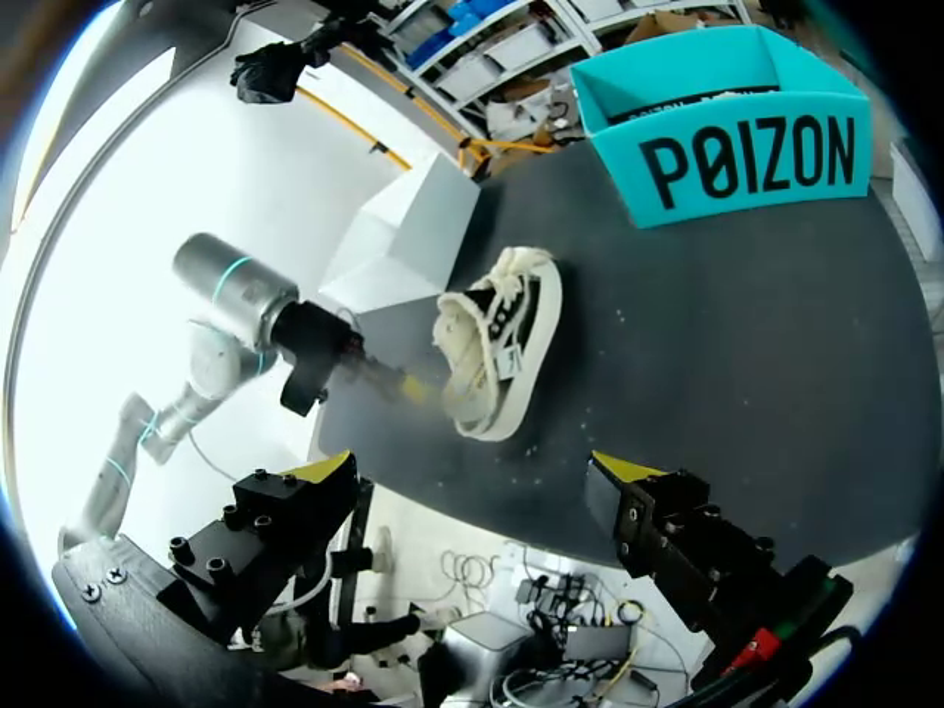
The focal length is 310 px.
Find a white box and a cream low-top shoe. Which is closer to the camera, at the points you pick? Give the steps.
White box: at (406, 238), depth ~ 52.1 cm
Cream low-top shoe: at (503, 334), depth ~ 34.3 cm
Comparison: 34.3 < 52.1
Closer to the camera: cream low-top shoe
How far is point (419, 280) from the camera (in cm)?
56.1
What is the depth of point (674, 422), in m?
0.245
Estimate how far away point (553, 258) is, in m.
0.430
